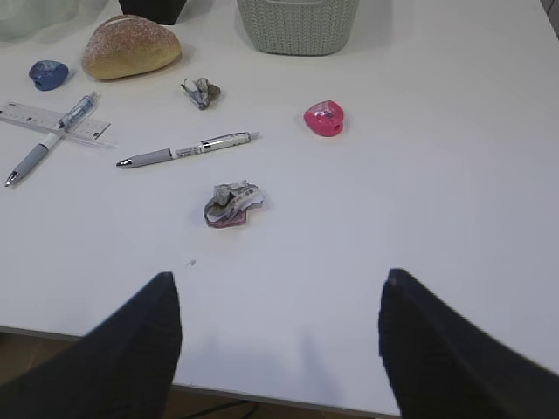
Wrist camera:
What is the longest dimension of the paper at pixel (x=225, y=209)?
Around 5.5 centimetres.
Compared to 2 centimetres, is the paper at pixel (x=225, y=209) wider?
Yes.
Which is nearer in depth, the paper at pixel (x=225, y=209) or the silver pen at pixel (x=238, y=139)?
The paper.
